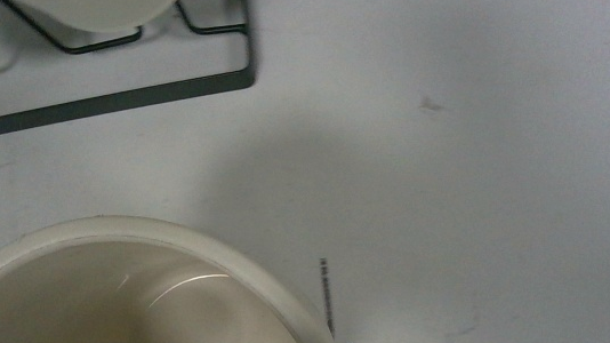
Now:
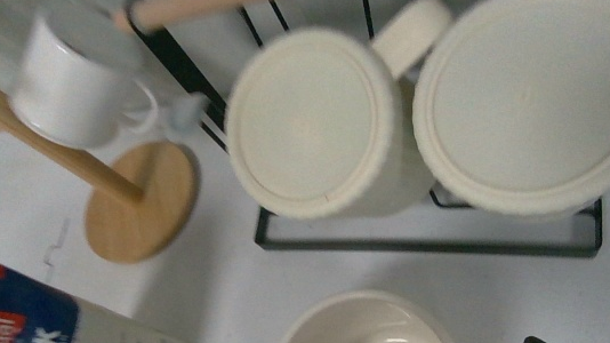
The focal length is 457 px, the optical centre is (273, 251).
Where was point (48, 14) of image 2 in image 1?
out of view
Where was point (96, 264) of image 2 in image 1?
out of view
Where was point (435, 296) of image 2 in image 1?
[99, 172]
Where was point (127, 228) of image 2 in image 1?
out of view
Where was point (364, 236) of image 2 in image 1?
[8, 115]
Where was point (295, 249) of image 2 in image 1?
out of view
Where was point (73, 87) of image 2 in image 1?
out of view
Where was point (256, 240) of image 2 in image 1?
out of view
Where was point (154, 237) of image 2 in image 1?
out of view
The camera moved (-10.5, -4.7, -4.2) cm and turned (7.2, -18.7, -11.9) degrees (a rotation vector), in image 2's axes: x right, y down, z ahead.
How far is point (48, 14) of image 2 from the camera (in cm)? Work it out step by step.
Match in image 1: out of view, so can't triangulate
Estimated depth ≈ 27.2 cm
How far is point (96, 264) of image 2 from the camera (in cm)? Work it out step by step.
Match in image 1: out of view, so can't triangulate
Estimated depth ≈ 43.0 cm
